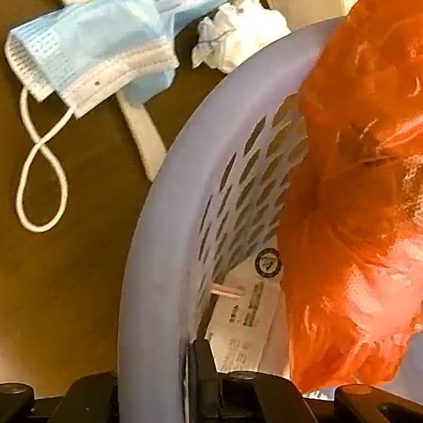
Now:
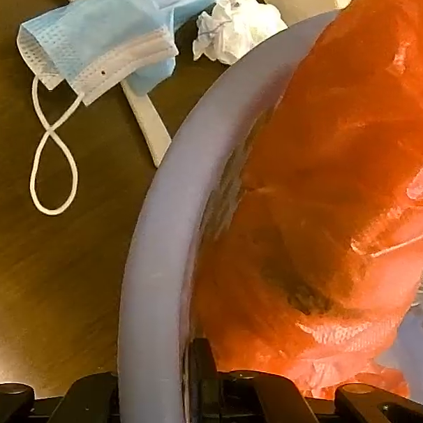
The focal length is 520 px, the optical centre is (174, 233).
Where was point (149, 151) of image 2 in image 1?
[142, 163]
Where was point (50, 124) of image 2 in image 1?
[40, 137]
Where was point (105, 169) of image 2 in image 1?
[95, 184]
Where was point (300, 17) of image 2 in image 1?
[306, 22]
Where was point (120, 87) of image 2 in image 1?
[114, 98]
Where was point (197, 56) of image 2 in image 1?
[196, 63]
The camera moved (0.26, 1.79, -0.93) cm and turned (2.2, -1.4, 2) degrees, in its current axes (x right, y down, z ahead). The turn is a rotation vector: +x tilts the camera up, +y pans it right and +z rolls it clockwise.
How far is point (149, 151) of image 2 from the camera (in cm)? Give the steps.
In image 1: (142, 163)
Lens distortion: small
Corrected for the turn = (142, 163) rotated by (-2.2, 1.4, -2) degrees = (153, 184)
Parallax in y = 184 - 151 = 33 px
Pixels from centre = 184 - 233 = -49 px
Depth = (focal length * move down - pixels from centre * move ahead) / parallax = (520 * 1.79 - (-49) * (-0.93)) / 33 = (930.8 - 45.57) / 33 = 885.23 / 33 = 26.8 cm
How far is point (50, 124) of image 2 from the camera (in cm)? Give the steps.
In image 1: (40, 137)
Lens distortion: too large to triangulate
Depth ≈ 23.9 cm
